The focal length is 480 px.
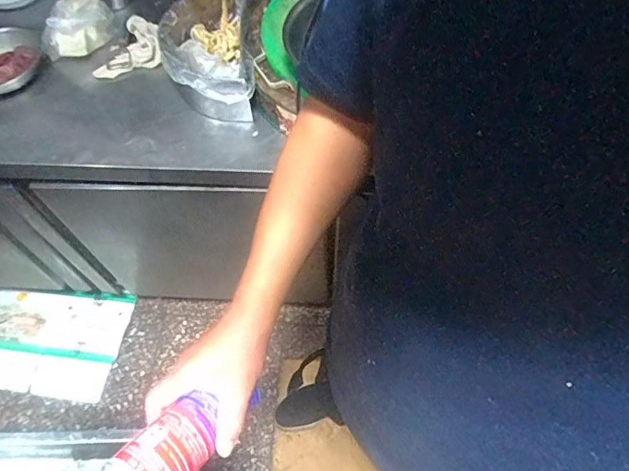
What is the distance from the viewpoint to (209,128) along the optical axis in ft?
3.027

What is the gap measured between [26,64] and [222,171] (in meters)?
0.571

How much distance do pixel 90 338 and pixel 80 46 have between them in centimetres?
92.0

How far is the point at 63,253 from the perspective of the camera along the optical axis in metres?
1.342

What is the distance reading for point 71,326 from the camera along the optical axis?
59.76 inches

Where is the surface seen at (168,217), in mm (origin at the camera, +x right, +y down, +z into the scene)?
(-332, -42, 1063)

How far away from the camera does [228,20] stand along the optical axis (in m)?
1.022

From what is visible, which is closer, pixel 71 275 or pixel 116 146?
pixel 116 146

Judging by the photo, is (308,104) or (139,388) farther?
(139,388)

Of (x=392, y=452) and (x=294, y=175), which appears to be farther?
(x=294, y=175)

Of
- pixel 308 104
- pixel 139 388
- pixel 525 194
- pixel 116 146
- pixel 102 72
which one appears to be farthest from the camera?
pixel 139 388

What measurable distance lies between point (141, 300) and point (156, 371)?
0.797ft

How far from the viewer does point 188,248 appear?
1.202m

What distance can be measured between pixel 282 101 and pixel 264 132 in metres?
0.077

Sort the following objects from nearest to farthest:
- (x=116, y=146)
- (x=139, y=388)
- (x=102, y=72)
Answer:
1. (x=116, y=146)
2. (x=102, y=72)
3. (x=139, y=388)

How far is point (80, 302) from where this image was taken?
5.045 ft

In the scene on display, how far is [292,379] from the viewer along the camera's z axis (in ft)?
4.653

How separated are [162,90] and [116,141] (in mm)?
156

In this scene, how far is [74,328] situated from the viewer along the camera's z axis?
151.5 centimetres

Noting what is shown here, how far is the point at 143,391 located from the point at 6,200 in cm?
67.7

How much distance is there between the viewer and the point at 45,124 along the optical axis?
927 mm

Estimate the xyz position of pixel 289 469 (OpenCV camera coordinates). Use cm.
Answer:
(-7.1, 64.4, 131.1)

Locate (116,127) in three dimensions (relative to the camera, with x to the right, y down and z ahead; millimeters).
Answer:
(-392, -214, 917)
